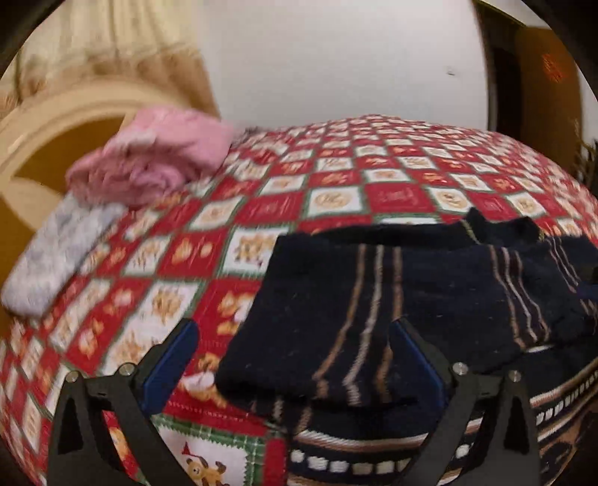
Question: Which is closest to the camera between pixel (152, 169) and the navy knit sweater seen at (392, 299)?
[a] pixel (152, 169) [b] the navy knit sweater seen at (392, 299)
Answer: b

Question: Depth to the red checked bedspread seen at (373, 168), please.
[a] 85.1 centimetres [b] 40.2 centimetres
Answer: b

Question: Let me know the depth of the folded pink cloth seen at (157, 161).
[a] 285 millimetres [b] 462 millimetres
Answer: b

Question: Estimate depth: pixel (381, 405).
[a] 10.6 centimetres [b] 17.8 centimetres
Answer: a

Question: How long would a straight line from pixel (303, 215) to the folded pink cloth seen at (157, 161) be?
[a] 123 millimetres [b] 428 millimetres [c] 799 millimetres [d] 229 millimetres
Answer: b

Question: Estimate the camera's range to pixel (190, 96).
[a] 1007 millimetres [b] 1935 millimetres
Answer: a

